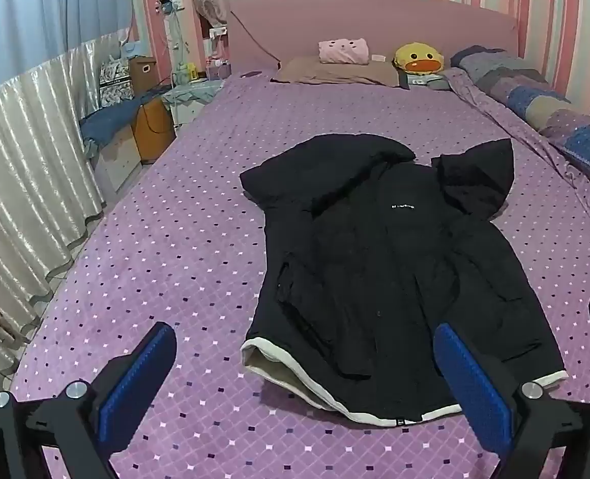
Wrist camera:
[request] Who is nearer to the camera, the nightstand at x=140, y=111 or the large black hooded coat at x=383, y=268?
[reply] Closer: the large black hooded coat
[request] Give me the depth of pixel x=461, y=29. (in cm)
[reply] Estimated at 138.7 centimeters.
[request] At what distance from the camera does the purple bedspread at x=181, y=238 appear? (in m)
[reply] About 0.630 meters from the camera.
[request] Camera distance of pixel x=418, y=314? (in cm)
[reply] 43.6 centimeters from the camera.
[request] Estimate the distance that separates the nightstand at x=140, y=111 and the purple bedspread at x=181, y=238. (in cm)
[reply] That's roughly 142.0 centimeters.
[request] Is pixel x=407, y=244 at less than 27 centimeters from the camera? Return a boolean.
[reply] false
